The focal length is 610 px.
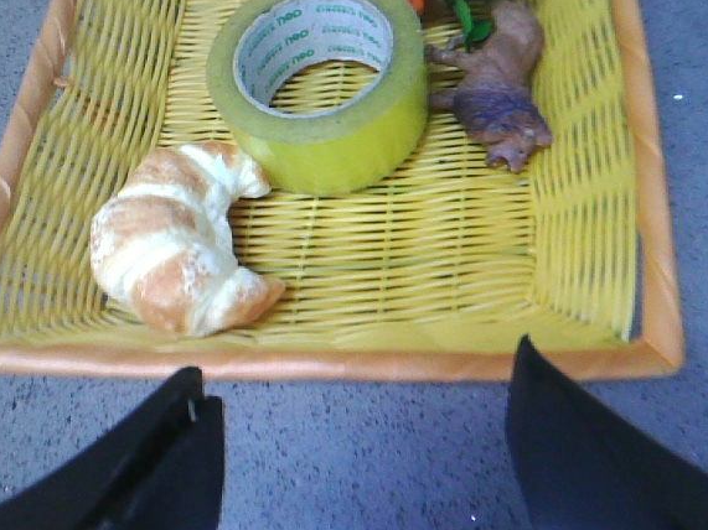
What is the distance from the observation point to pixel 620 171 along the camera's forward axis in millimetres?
268

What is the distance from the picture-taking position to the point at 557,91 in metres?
0.32

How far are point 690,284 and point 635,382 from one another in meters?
0.06

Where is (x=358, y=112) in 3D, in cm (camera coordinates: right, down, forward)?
(0.2, -7.1, 28.1)

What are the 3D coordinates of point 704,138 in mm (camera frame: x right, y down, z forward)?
(193, -70, 337)

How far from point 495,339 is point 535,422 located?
15.5 cm

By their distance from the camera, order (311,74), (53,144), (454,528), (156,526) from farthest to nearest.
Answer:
1. (311,74)
2. (53,144)
3. (454,528)
4. (156,526)

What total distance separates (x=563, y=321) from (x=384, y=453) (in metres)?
0.10

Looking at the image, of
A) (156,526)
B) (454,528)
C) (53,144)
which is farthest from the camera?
(53,144)

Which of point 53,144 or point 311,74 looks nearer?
point 53,144

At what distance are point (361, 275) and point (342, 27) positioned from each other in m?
0.14

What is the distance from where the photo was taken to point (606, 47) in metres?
0.29

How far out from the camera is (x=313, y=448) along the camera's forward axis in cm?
28.7

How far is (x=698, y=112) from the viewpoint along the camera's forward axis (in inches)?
13.54

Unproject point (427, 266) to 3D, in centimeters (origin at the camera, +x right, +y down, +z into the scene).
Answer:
(3.7, 0.1, 30.5)

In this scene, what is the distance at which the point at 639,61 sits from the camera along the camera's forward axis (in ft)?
0.89

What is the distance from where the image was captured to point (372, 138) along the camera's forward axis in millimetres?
287

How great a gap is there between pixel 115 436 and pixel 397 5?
274 mm

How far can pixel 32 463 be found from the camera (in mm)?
293

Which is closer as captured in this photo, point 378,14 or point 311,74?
point 378,14

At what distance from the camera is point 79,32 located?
0.33 m

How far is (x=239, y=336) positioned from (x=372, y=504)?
0.317 ft
